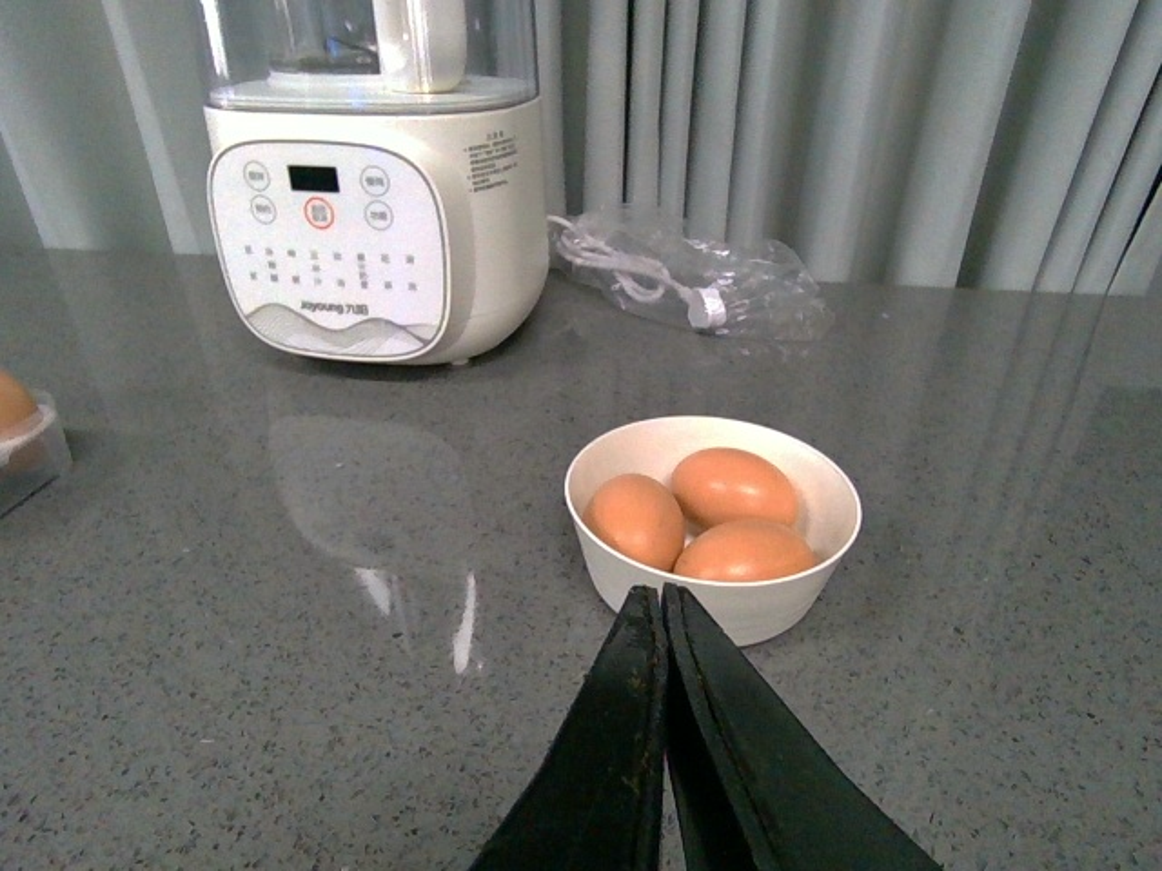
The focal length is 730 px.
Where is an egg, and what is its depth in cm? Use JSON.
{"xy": [630, 512], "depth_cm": 29.1}
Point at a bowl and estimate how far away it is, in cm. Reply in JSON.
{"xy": [756, 608], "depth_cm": 25.8}
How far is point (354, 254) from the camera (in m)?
0.427
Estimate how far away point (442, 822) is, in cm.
22.1
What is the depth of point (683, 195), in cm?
66.4
